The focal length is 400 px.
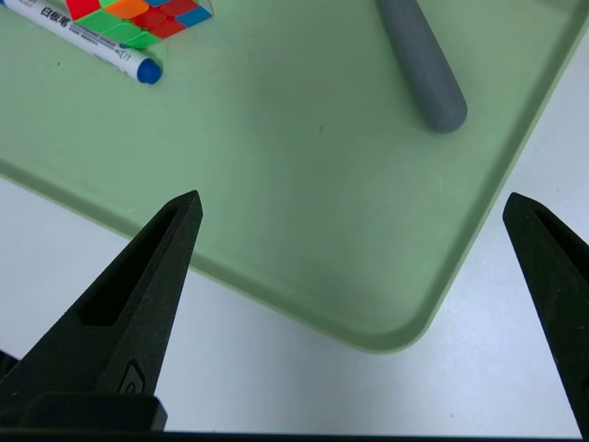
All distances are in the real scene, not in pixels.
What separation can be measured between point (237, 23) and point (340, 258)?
6.25 inches

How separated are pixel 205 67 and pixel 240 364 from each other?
199 millimetres

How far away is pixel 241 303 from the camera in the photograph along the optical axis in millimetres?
273

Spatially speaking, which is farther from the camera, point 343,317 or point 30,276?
point 30,276

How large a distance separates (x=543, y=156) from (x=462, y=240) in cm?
6.6

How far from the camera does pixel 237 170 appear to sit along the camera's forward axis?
259mm

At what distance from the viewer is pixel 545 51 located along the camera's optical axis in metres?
0.21

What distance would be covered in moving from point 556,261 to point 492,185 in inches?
6.16

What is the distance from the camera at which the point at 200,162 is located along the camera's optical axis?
0.865ft

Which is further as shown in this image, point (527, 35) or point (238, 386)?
point (238, 386)

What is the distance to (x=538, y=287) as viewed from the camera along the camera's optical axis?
9.4 cm

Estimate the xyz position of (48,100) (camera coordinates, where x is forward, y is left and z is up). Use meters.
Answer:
(0.280, 0.168, 0.082)

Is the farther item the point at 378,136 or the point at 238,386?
the point at 238,386

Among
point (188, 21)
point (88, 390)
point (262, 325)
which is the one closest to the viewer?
point (88, 390)

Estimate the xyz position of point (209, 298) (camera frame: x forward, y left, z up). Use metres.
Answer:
(0.277, 0.058, -0.054)

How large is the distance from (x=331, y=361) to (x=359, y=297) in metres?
0.05

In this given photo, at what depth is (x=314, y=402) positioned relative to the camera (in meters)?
0.27

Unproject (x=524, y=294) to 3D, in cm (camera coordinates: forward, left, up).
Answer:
(23.3, -14.0, -4.5)

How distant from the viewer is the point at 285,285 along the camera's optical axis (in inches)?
10.39

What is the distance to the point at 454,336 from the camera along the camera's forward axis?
0.25 m

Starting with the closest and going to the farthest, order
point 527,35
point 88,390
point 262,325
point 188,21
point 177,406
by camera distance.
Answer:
point 88,390, point 527,35, point 188,21, point 262,325, point 177,406

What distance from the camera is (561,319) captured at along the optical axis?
0.276ft

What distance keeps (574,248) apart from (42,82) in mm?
320
